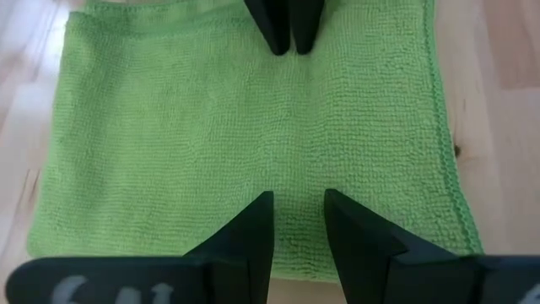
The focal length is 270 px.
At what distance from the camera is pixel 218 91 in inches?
5.86

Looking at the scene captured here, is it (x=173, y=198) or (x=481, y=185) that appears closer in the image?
(x=481, y=185)

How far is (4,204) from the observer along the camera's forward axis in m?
0.18

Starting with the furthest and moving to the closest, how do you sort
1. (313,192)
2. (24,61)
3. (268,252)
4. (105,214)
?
(24,61) > (105,214) > (313,192) > (268,252)

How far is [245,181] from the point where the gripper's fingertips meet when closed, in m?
0.03

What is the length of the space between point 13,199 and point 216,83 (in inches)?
6.36

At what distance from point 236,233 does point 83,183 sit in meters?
0.13

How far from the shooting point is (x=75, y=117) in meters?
0.16

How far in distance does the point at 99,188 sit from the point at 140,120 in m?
0.04

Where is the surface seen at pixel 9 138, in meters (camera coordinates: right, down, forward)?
(-0.197, -0.013, 0.203)

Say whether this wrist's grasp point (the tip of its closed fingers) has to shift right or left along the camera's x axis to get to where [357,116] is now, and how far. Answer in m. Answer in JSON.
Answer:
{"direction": "right", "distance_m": 0.027}

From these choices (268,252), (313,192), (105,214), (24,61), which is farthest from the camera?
(24,61)

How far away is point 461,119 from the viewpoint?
0.373 feet

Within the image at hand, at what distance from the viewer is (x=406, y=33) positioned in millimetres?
127

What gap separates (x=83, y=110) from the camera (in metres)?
0.16

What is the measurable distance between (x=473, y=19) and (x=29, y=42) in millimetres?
323

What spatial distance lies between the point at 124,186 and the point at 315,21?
13.1 centimetres

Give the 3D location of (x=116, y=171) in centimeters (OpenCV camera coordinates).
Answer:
(-8.8, 0.9, 15.3)

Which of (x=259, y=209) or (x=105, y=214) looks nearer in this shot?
(x=259, y=209)

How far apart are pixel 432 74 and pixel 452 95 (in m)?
0.01

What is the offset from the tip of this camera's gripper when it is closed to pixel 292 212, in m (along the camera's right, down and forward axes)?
(-0.002, 0.005, 0.006)

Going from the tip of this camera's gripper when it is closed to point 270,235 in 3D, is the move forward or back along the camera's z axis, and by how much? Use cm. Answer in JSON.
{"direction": "back", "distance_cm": 2.3}

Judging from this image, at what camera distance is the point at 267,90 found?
0.455 ft

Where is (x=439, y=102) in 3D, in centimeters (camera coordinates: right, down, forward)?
(7.0, -2.2, 11.4)

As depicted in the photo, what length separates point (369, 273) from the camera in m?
0.07

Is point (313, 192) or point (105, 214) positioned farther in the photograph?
point (105, 214)

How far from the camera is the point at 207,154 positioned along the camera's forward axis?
138 millimetres
